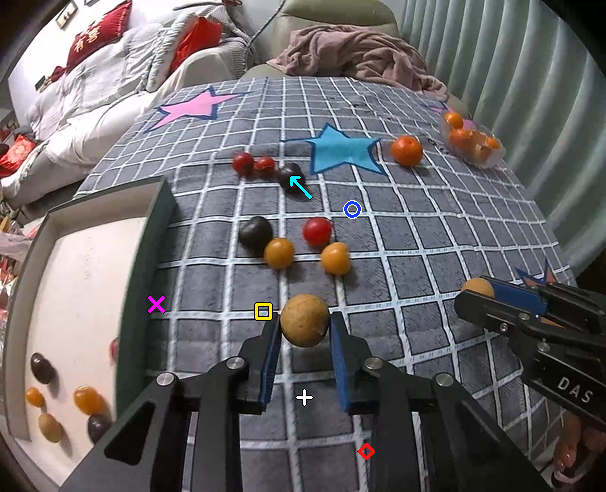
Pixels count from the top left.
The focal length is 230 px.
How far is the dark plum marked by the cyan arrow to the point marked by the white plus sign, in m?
0.174 m
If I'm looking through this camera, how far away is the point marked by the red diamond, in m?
0.101 m
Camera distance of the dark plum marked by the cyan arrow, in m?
0.199 m
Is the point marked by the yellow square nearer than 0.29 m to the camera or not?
yep
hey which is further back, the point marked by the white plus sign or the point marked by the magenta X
the point marked by the magenta X
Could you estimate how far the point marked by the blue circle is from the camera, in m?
0.203 m
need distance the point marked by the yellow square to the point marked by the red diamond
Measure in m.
0.114 m
